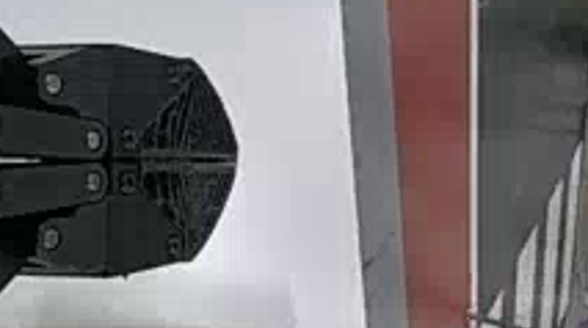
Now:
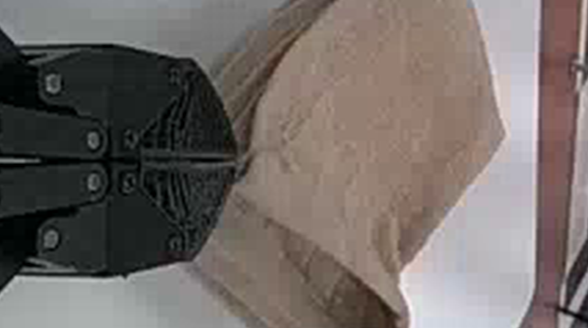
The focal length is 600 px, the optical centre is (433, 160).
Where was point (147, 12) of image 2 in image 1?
out of view
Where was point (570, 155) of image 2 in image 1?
out of view
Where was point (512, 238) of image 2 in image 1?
out of view
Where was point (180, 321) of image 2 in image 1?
out of view
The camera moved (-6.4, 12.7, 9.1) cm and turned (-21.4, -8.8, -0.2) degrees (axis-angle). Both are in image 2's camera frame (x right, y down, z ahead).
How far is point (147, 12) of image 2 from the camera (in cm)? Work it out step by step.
Match in image 1: out of view, so can't triangulate
Estimated depth ≈ 23.3 cm
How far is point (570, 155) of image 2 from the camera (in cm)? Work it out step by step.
Match in image 1: out of view, so can't triangulate
Estimated depth ≈ 415.2 cm
